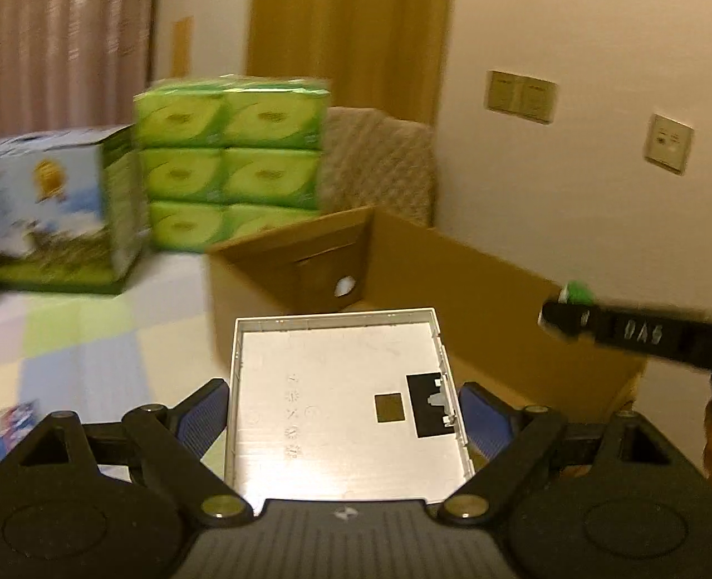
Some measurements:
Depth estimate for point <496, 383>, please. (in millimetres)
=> 416 millimetres
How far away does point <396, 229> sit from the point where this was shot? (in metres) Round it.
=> 0.46 metres
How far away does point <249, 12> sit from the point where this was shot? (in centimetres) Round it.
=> 57 centimetres
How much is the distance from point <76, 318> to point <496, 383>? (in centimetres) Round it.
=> 49 centimetres
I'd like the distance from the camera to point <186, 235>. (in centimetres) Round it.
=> 57 centimetres
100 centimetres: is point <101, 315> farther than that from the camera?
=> nope
